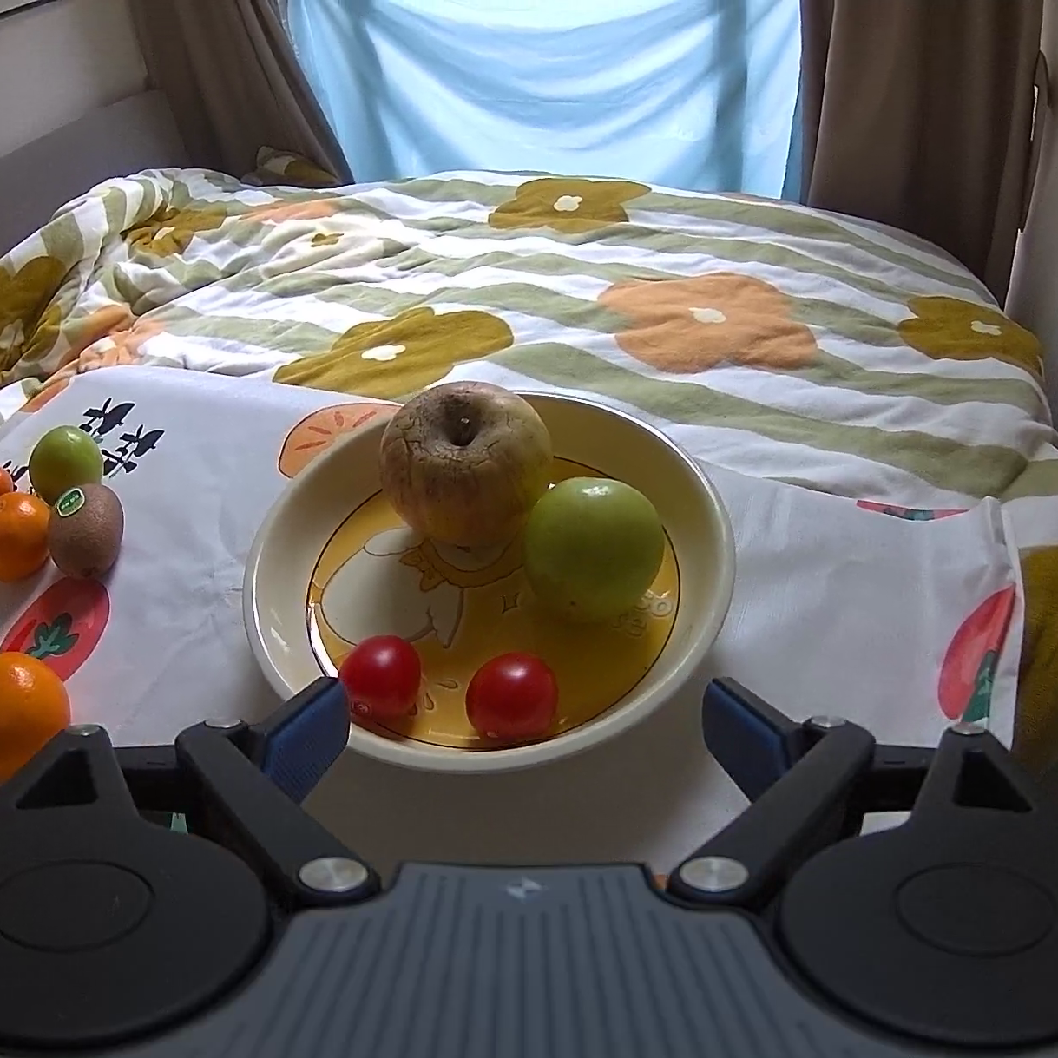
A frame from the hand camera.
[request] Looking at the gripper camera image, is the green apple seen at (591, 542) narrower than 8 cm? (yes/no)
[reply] Yes
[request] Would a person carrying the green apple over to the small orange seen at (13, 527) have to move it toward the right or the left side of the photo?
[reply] Left
